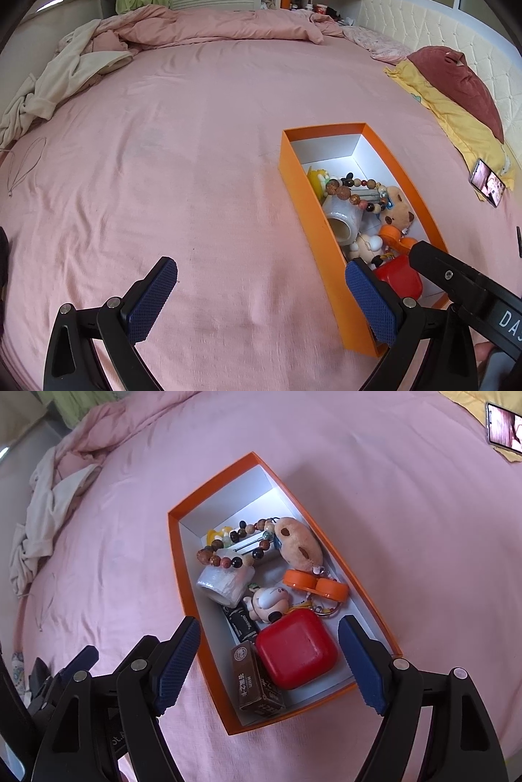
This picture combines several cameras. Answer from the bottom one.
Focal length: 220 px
Sanity check: how long is the brown plush at (298, 542) really in inches? No need to be exact.
2 inches
Which of the two, the orange twin-lid case at (315, 586) or the red square case at (295, 650), is further from the camera?
the orange twin-lid case
Is the brown plush at (298, 542) more than 0.5 inches in width?
yes
